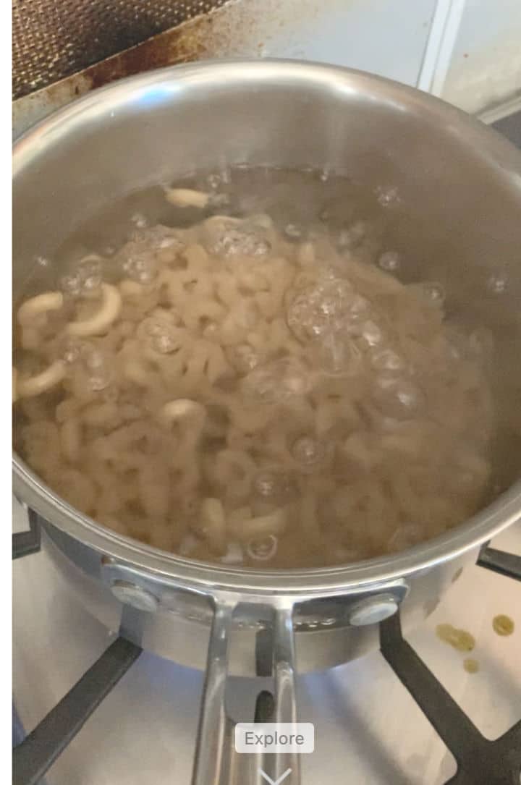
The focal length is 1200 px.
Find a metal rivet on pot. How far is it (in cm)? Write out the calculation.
Pixel: (134, 596)
Endpoints: (111, 584), (158, 606)
Size in pixels = √((158 − 111)² + (606 − 584)²) = 52 px
Real size ≈ 1.7 cm
Distance from the camera = focal length × real size ÷ size in pixels = 1200 × 1.7 ÷ 52 = 39.2 cm
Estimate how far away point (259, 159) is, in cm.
55.6
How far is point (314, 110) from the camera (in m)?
0.52
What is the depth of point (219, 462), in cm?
48.0
